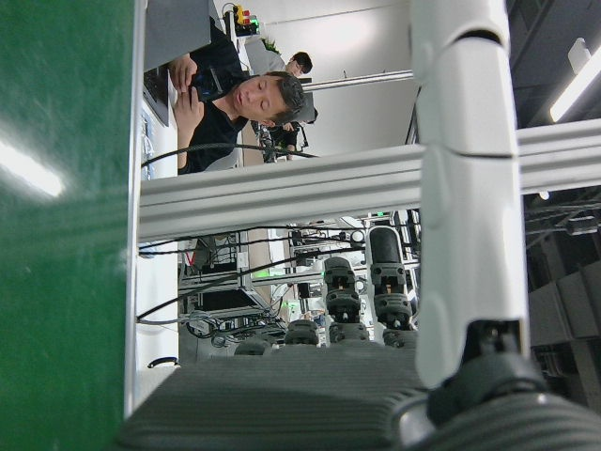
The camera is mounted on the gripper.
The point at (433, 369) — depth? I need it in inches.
4.0 in
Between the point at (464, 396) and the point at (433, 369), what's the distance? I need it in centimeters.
1.0 cm
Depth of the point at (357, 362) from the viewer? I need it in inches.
4.8 in
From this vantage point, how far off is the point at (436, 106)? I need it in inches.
4.4 in
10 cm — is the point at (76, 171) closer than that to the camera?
no
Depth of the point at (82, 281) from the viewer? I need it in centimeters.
23.2 cm
